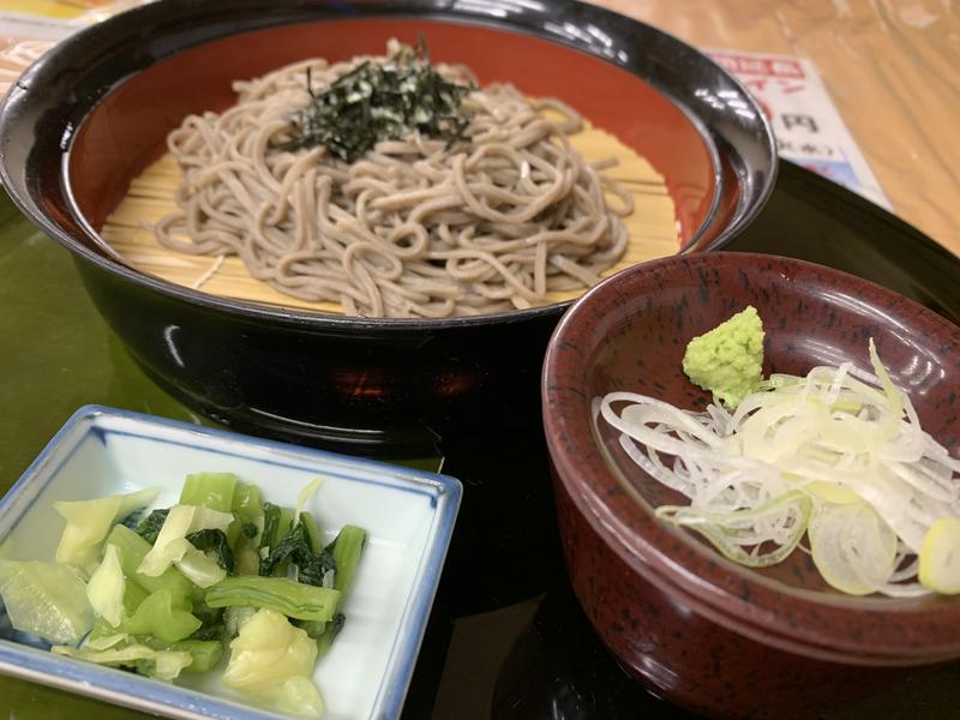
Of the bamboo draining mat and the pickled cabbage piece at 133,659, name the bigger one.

bamboo draining mat

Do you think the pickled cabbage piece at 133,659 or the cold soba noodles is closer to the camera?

pickled cabbage piece

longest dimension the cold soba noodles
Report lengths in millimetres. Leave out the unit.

141

